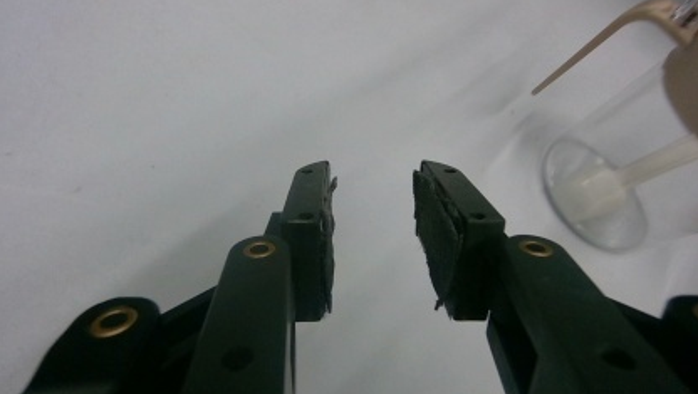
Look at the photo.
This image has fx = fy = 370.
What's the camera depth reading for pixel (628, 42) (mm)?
about 308 millimetres
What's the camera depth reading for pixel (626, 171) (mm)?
about 189 millimetres
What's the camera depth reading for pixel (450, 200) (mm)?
about 88 millimetres
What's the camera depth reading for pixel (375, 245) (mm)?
about 171 millimetres
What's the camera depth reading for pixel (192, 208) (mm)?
about 156 millimetres
